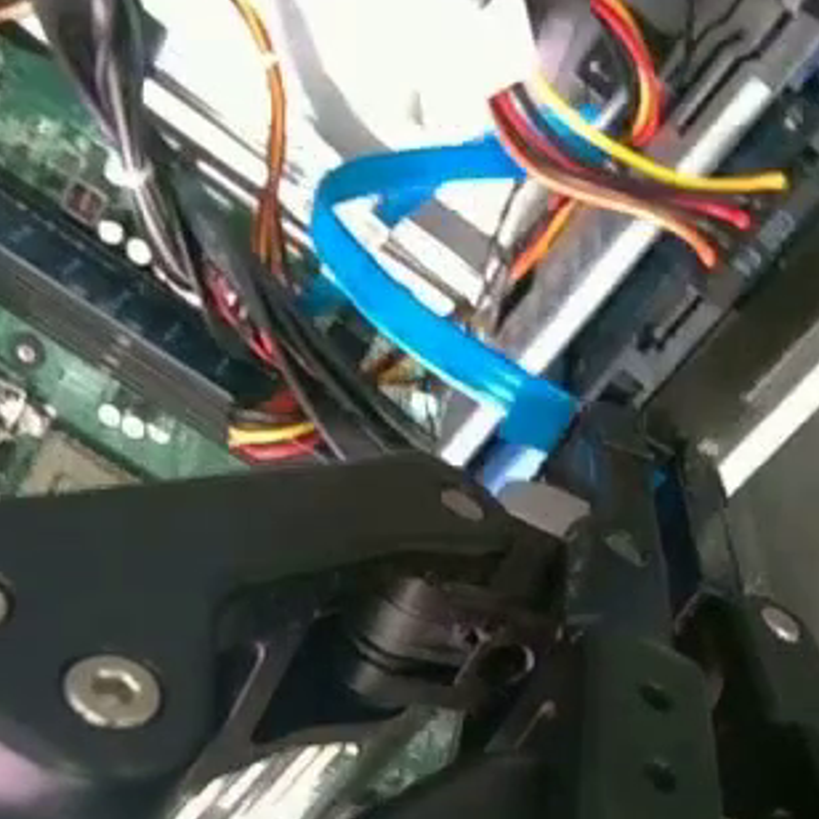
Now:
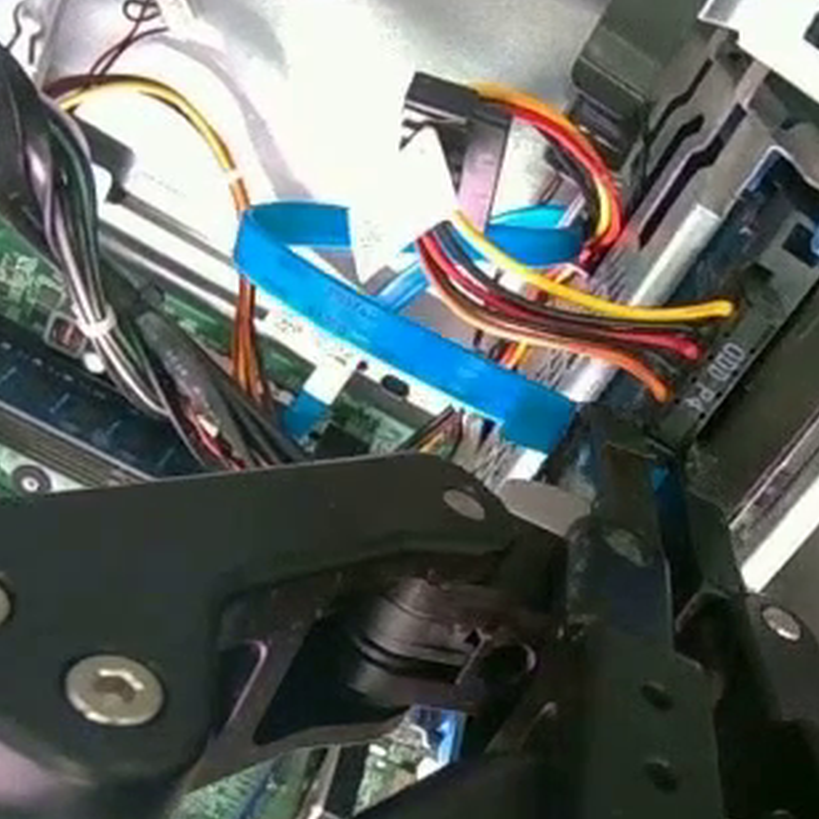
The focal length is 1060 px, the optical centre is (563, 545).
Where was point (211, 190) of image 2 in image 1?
[242, 75]
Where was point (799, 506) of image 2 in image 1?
[812, 377]
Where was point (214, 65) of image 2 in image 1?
out of view
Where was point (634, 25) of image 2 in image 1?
out of view
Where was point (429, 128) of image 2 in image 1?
out of view
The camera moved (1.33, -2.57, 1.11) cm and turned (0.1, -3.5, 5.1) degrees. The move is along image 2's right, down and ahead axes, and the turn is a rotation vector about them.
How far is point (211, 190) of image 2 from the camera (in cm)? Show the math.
In image 1: (242, 75)
Lens distortion: small
Without the rotation = (242, 75) rotated by (-0.1, 3.5, -5.1) degrees = (272, 112)
Shift in y = 112 − 190 = -78 px
Pixels from centre = 112 − 545 = -433 px
Depth = (focal length × move down − pixels from centre × move ahead) / shift = (1060 × (-2.57) − (-433) × 1.11) / (-78) = (-2724.2 − (-480.63)) / (-78) = -2243.57 / (-78) = 28.8 cm
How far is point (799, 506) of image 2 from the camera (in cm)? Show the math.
In image 1: (812, 377)
Lens distortion: small
Without the rotation = (812, 377) rotated by (-0.1, 3.5, -5.1) degrees = (865, 352)
Shift in y = 352 − 506 = -154 px
Pixels from centre = 352 − 545 = -193 px
Depth = (focal length × move down − pixels from centre × move ahead) / shift = (1060 × (-2.57) − (-193) × 1.11) / (-154) = (-2724.2 − (-214.23)) / (-154) = -2509.97 / (-154) = 16.3 cm
